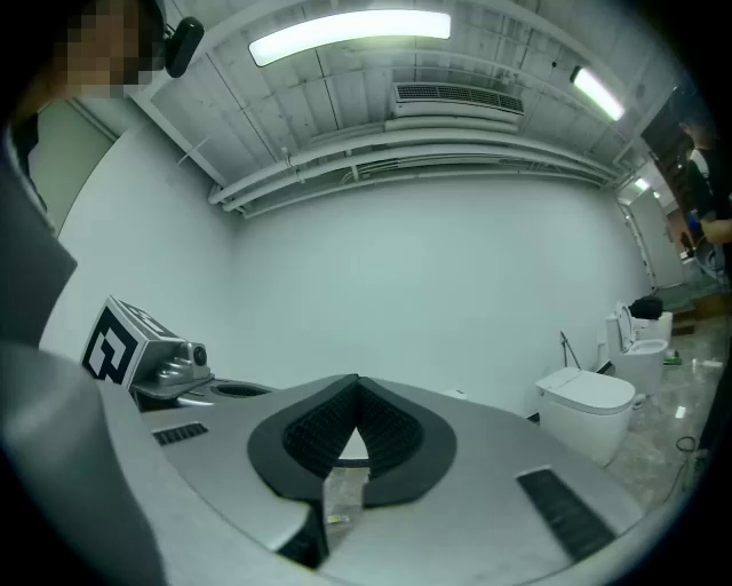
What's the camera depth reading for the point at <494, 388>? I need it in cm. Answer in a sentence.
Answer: I'd estimate 104.2cm.
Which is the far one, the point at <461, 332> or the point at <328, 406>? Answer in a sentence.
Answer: That's the point at <461, 332>.
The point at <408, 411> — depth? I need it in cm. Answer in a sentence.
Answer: It's 6.5cm away.
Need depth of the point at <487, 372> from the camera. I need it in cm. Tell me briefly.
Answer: About 108.2cm.
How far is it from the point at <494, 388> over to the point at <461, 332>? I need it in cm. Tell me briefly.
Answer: Just about 53.7cm.
